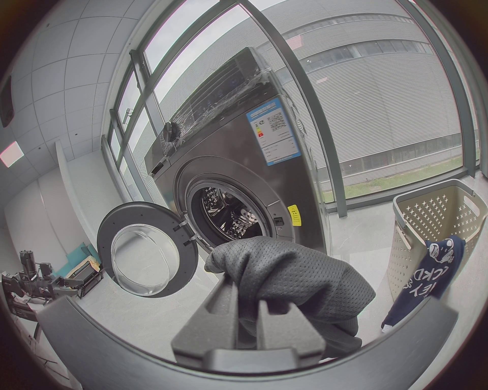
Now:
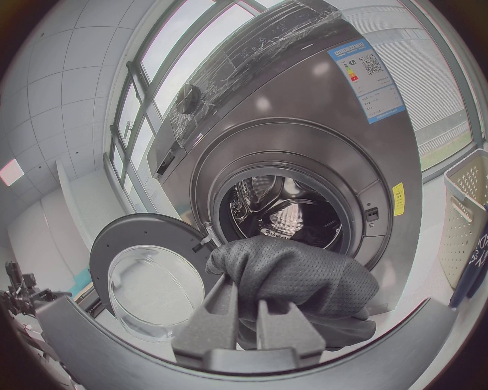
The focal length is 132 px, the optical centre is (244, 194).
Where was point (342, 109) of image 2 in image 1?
[252, 156]
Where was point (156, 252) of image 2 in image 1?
[148, 229]
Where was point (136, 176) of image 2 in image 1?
[132, 159]
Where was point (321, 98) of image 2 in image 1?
[240, 148]
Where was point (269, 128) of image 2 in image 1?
[214, 161]
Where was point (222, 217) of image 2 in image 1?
[195, 209]
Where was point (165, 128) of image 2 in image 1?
[157, 144]
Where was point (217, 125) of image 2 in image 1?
[187, 153]
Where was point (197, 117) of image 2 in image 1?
[176, 145]
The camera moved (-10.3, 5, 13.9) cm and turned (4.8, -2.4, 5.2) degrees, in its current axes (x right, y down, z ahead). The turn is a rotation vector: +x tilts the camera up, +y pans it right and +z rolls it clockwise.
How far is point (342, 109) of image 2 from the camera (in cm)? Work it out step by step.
Same point in image 1: (252, 156)
Lens distortion: too large to triangulate
Estimated depth ≈ 12.4 cm
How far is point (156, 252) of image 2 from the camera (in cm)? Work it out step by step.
Same point in image 1: (148, 229)
Lens distortion: too large to triangulate
Estimated depth ≈ 29.0 cm
